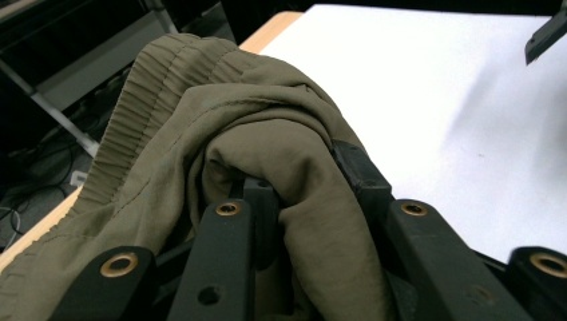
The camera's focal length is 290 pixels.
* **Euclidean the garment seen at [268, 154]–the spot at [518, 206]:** 11.2in.
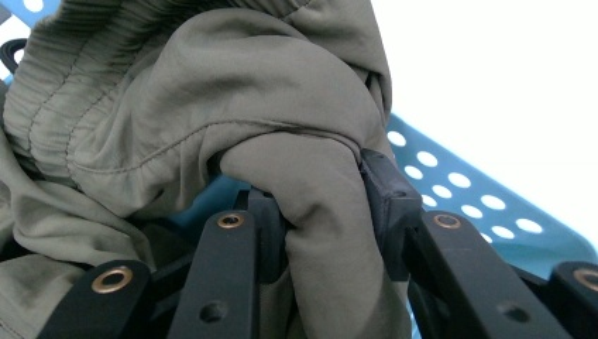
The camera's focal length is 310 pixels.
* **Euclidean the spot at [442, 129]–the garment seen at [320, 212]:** 6.2in.
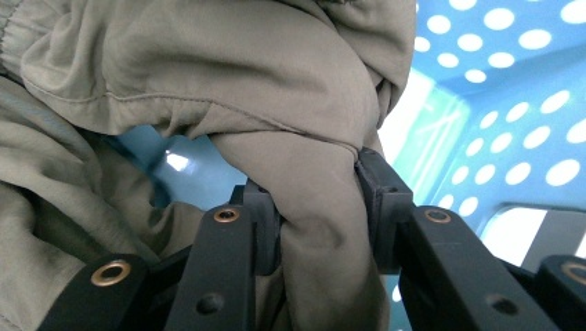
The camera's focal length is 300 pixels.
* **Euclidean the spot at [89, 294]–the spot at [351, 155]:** 2.8in.
